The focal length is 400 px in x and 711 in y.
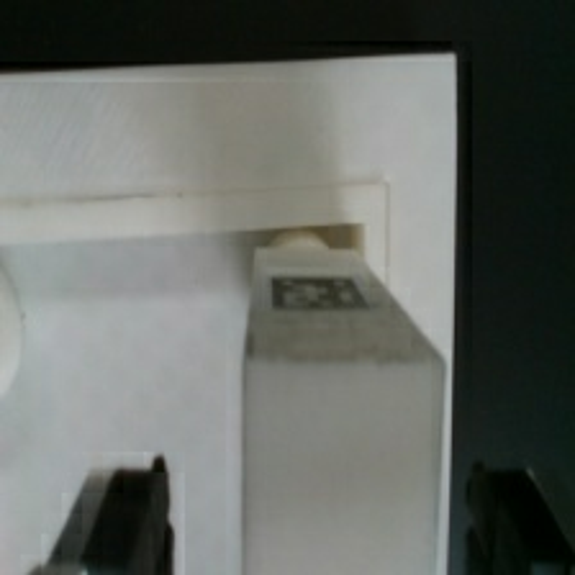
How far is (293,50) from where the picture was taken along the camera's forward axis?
0.14 metres

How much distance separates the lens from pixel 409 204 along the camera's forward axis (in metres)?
0.12

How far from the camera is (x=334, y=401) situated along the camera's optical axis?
0.193 feet

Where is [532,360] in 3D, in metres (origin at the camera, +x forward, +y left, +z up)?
(0.162, -0.096, -0.017)

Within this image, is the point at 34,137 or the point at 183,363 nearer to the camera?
the point at 34,137

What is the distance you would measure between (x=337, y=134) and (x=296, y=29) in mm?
36

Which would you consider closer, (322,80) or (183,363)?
(322,80)

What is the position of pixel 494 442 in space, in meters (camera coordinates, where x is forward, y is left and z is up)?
(0.164, -0.082, -0.036)

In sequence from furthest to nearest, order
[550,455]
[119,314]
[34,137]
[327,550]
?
[550,455] > [119,314] > [34,137] > [327,550]

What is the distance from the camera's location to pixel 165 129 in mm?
115

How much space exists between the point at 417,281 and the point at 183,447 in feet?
0.30

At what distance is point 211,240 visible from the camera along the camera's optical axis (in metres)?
0.14

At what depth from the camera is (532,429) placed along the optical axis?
0.540ft

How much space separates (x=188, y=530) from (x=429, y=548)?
11.6 cm

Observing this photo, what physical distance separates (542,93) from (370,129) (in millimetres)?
78

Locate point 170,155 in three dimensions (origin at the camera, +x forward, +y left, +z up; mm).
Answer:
(116, 34, 20)

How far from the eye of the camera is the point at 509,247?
156 mm

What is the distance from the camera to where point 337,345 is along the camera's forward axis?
2.47 inches

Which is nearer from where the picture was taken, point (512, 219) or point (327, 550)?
point (327, 550)

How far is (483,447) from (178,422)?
4.75 inches

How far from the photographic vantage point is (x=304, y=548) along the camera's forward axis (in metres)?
0.06

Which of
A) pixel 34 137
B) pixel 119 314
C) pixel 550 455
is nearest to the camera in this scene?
pixel 34 137

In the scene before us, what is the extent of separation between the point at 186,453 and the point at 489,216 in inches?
4.92
